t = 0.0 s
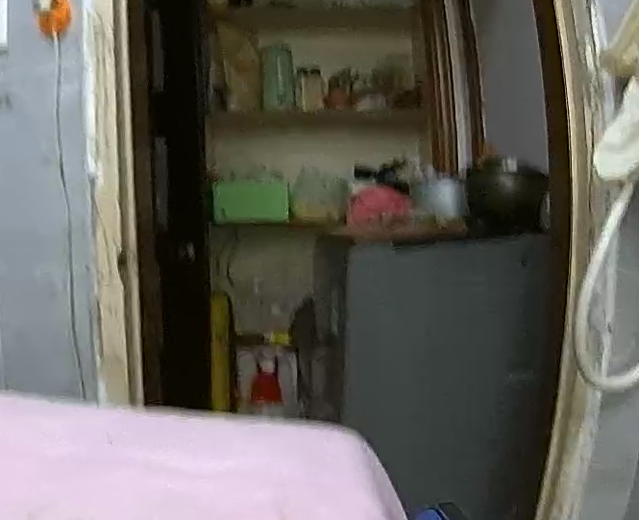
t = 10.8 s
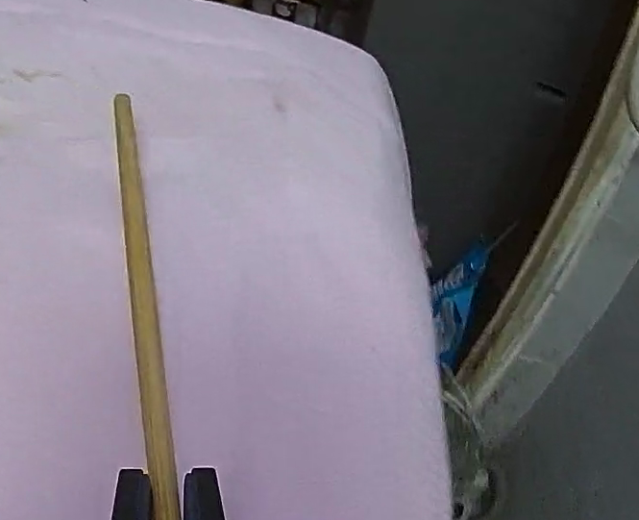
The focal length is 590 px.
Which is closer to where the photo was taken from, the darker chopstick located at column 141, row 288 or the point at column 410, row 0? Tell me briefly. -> The darker chopstick located at column 141, row 288 is in front.
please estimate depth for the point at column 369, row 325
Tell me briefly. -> The point at column 369, row 325 sits about 0.18 m away.
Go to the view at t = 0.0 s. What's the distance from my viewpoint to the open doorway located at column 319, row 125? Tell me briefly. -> Approximately 2.10 m.
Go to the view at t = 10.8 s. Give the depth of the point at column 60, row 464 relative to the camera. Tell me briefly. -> It's 0.12 m away.
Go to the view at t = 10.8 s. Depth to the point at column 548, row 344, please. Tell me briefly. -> The depth is 0.95 m.
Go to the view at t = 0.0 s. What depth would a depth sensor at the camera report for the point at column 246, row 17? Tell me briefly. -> The depth is 1.99 m.
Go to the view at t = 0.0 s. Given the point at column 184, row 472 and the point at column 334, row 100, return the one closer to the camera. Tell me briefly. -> The point at column 184, row 472 is the nearer one.
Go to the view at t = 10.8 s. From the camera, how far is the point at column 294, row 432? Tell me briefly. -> The point at column 294, row 432 sits about 0.15 m away.
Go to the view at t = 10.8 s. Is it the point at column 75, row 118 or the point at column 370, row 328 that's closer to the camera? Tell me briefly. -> Closer: the point at column 370, row 328
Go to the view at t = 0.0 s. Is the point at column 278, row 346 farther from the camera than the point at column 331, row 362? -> yes
